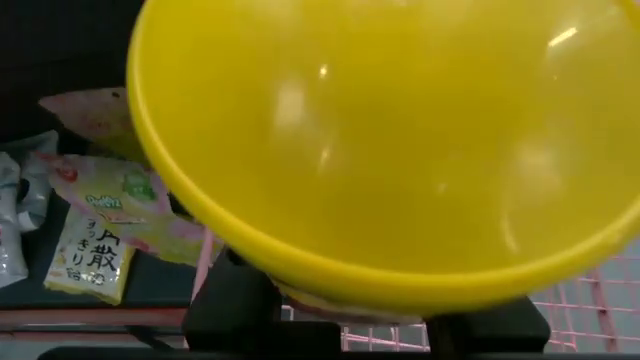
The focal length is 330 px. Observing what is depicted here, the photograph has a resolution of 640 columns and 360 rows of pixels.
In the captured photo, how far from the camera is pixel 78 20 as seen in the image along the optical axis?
0.920 ft

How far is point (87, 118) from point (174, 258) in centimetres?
19.6

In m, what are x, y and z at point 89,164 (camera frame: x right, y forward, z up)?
(-0.227, 0.323, 0.015)

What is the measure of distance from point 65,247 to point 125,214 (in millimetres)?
214

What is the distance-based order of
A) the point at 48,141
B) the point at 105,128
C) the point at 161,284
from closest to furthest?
the point at 105,128
the point at 161,284
the point at 48,141

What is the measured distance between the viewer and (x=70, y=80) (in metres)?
0.332

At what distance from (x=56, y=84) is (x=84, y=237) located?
243mm

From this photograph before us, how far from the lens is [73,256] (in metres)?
0.470

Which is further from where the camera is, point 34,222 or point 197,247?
point 34,222

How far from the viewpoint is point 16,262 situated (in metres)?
0.495

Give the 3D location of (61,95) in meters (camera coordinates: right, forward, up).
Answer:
(-0.268, 0.339, 0.088)

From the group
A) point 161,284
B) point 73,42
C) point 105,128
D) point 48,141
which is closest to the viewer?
point 73,42

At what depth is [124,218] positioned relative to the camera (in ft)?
1.190

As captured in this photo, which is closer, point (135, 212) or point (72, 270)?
point (135, 212)

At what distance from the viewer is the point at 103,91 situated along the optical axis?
0.337 meters

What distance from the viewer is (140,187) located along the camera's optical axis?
0.307 m

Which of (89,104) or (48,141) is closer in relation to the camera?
(89,104)

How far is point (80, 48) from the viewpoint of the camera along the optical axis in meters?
0.303

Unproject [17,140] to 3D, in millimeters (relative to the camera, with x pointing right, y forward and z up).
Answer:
(-530, 575, 70)

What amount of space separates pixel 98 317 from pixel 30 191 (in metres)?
0.244

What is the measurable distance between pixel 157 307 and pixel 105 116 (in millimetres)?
266

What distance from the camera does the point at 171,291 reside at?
0.452m

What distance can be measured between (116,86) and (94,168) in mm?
88
